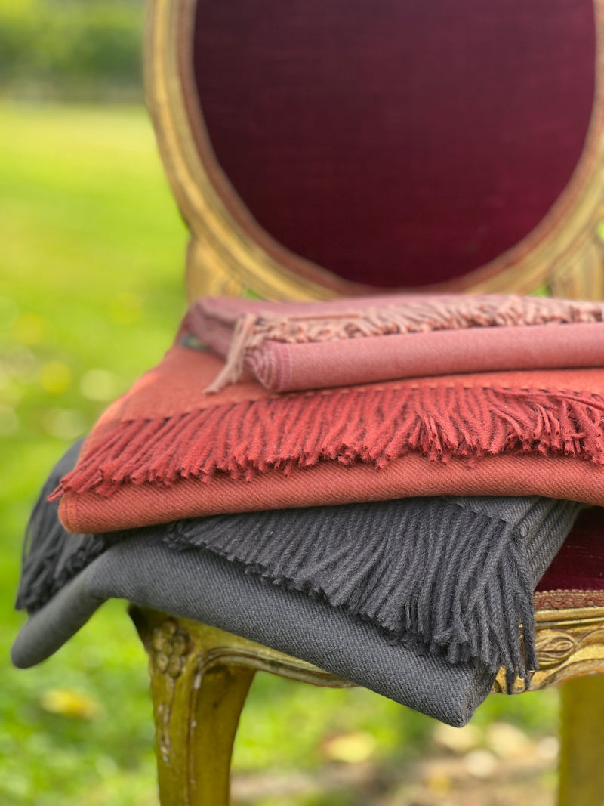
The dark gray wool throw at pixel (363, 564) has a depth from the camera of 35.7 inches.
